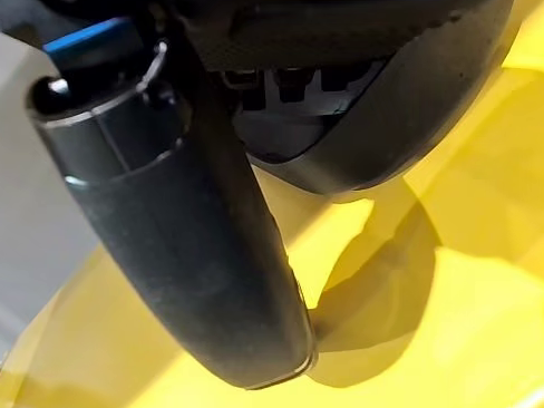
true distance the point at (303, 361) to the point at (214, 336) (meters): 0.03
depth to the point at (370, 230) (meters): 0.12
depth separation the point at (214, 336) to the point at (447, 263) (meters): 0.03
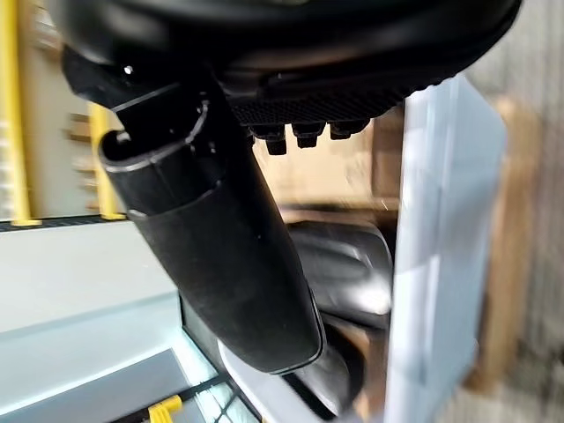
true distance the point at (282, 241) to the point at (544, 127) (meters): 0.65
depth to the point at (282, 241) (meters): 0.08
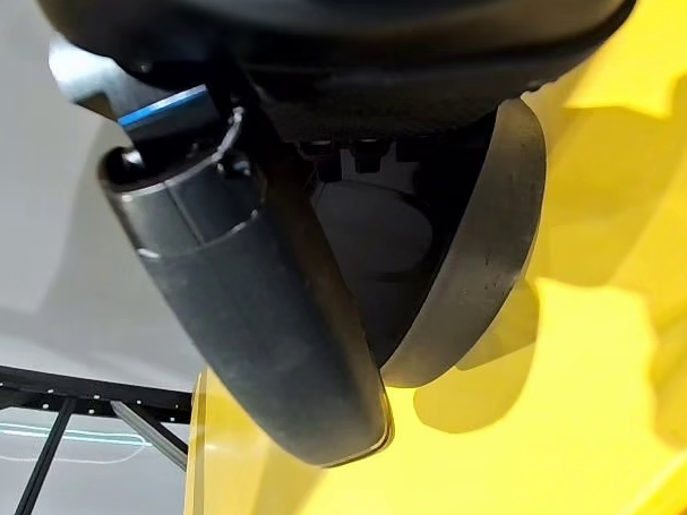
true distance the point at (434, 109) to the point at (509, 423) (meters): 0.11
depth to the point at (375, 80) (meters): 0.05
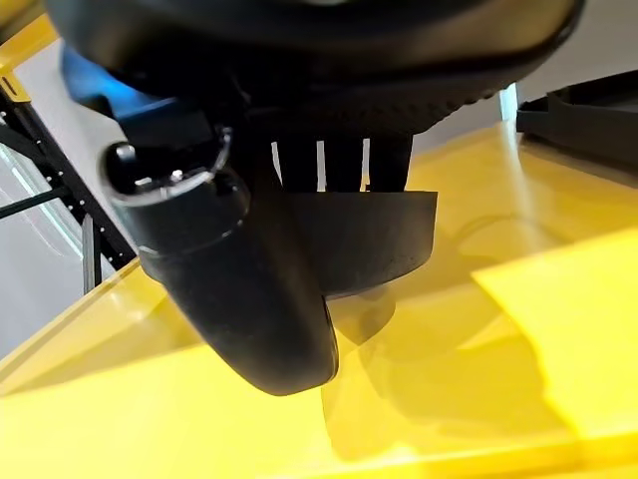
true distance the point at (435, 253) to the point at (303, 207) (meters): 0.15
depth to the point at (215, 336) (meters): 0.07
